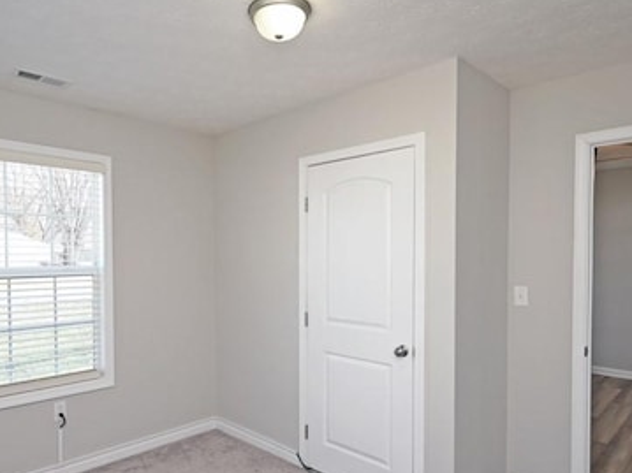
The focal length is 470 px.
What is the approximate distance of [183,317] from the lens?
3594mm

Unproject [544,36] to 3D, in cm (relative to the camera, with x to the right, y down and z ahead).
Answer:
(102, -91, 237)

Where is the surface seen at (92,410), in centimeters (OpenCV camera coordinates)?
(-155, 120, 295)

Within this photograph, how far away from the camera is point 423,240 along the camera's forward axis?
262 cm

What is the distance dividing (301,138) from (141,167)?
1.20 metres

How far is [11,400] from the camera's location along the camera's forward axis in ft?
8.38

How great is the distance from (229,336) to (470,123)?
2319 millimetres

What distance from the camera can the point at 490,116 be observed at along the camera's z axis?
9.40ft

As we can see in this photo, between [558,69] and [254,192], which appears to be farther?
[254,192]

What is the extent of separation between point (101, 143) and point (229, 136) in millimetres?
1023

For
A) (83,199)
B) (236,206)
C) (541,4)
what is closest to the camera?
(541,4)

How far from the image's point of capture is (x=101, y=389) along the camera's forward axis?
300cm

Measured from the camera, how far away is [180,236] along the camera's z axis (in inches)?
141

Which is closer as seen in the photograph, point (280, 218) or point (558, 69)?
point (558, 69)

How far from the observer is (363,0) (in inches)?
77.1

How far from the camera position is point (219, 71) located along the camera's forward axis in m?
2.55

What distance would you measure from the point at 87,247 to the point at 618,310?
5.71m

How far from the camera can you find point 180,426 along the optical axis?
3488mm

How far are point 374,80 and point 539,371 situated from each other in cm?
196

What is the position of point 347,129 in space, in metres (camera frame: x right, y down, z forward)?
(0.17, -0.65, 2.97)

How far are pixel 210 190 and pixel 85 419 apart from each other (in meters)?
1.99

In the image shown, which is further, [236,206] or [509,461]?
[236,206]

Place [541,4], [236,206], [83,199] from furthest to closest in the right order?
1. [236,206]
2. [83,199]
3. [541,4]
